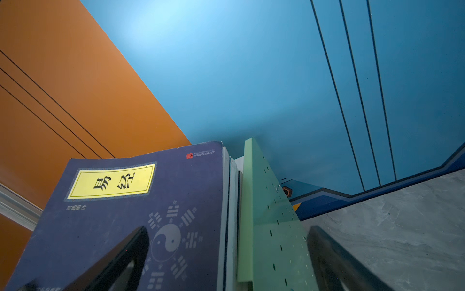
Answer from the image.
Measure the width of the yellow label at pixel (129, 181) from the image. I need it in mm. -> 32 millimetres
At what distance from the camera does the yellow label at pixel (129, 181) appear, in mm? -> 184 millimetres
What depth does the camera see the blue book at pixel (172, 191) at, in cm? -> 16.9 centimetres
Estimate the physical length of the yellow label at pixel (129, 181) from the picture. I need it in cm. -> 9.0 centimetres
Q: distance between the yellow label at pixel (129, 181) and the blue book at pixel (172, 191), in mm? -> 55 millimetres
